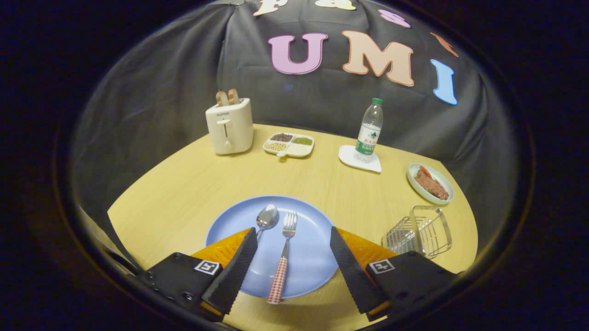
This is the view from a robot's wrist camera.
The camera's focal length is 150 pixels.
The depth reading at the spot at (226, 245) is 3.9 inches.
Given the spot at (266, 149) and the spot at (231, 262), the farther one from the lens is the spot at (266, 149).
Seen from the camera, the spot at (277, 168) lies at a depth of 16.0 inches.
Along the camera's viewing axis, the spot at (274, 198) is 11.2 inches out.
